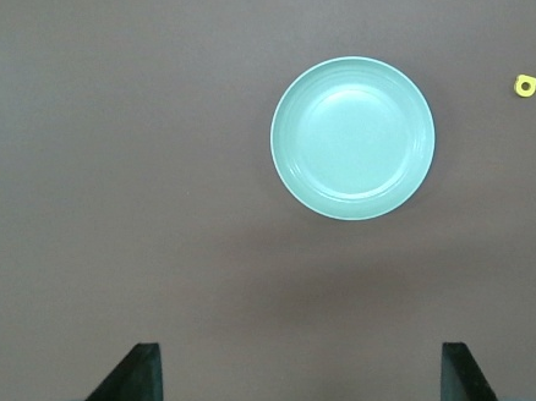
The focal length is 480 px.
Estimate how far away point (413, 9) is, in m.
0.570
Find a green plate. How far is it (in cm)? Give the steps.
Location: (351, 138)
Opposite edges: (295, 81), (410, 196)
Size in pixels = √((410 - 295)² + (196 - 81)²) = 163 px
Actual size ≈ 19.7 cm
Distance from the camera = focal length × actual size / size in pixels = 480 × 19.7 / 163 = 58.0 cm
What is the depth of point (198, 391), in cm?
65.2
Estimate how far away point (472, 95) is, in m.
0.584
